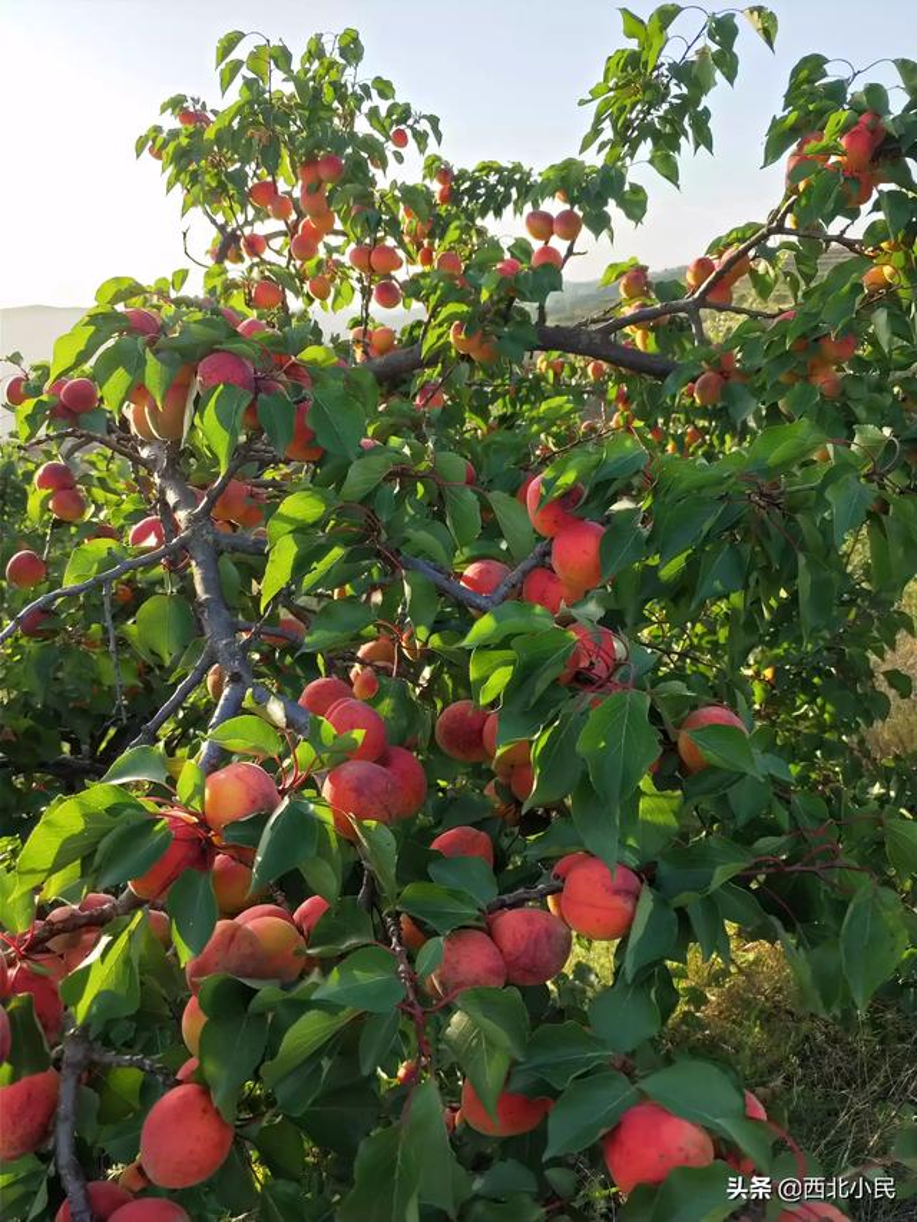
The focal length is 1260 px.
From the viewpoint of this photo, the apricot at (652, 1146) is 21.6in away.
Comparing how far the surface at (421, 596) and the green leaf at (871, 940) are from the camera, the nearer is the green leaf at (871, 940).
The cluster of apricots at (847, 164) has a depth from the camera of 52.1in.
Of the surface at (82, 847) and the surface at (774, 684), the more distant from the viewpoint is the surface at (774, 684).
